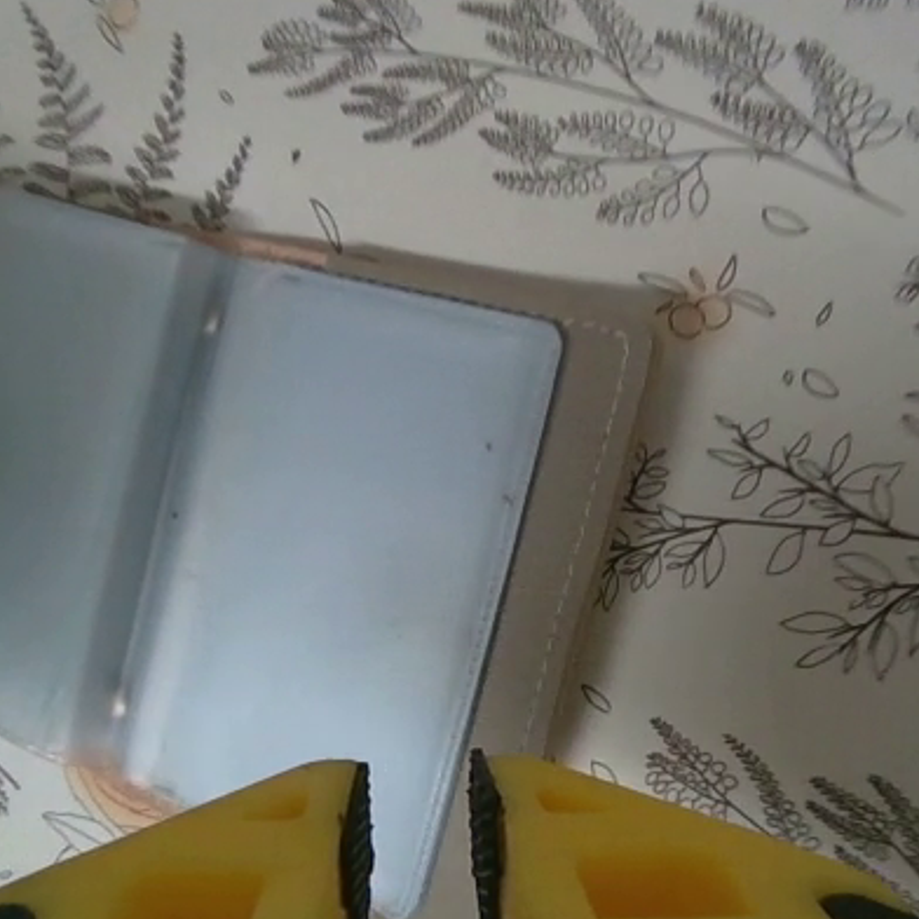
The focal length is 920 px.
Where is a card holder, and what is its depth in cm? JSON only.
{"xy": [242, 523], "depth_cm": 15.3}
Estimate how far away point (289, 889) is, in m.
0.066
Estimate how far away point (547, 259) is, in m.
0.143
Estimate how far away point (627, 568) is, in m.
0.136
